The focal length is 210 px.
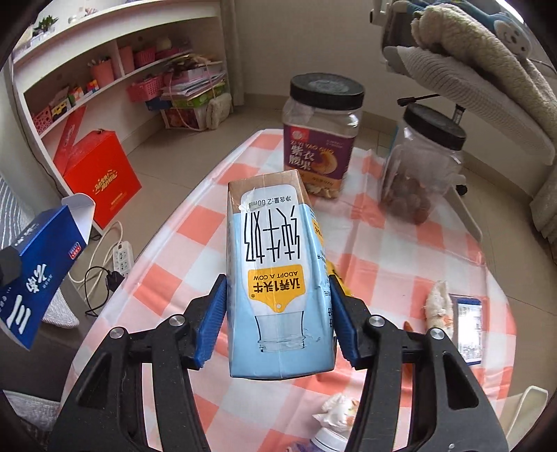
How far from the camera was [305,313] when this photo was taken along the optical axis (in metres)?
0.09

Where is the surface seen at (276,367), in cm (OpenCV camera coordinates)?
(-0.1, 6.2, 8.1)

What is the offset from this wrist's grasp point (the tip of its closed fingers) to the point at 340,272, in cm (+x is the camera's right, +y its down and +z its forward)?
(7.3, 1.7, 11.6)

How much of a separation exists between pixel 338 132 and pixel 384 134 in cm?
98.4

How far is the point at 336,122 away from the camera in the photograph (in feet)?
0.72

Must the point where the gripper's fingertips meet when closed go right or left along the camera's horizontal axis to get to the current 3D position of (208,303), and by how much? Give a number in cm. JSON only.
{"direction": "left", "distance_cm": 3.4}

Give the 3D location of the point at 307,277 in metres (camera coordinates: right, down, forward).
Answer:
(0.014, 0.025, 0.102)

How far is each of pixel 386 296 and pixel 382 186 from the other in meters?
0.17

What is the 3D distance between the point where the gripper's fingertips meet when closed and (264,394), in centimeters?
13.8

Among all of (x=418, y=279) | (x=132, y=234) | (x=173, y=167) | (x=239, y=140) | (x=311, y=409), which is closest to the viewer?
(x=311, y=409)

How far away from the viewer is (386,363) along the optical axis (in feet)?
0.17

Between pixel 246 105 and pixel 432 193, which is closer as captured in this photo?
pixel 432 193

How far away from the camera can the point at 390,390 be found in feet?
0.14

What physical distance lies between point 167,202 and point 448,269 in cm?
81.5

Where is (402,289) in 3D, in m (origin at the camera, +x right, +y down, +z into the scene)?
(0.154, 0.078, 0.228)

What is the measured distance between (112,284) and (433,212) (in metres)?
0.71

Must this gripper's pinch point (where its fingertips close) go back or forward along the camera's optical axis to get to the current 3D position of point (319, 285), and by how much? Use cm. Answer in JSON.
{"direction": "back", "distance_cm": 3.0}

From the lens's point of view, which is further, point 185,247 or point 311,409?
point 185,247

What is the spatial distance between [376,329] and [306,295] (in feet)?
0.12

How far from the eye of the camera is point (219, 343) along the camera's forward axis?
201mm

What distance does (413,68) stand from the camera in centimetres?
24.4

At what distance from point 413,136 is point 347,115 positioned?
87 millimetres

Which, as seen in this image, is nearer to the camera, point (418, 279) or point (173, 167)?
point (418, 279)

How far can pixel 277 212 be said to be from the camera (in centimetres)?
12.1

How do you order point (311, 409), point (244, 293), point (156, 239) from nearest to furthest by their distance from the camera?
point (244, 293)
point (311, 409)
point (156, 239)

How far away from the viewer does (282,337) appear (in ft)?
0.29

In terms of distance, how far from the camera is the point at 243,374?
8.0 centimetres
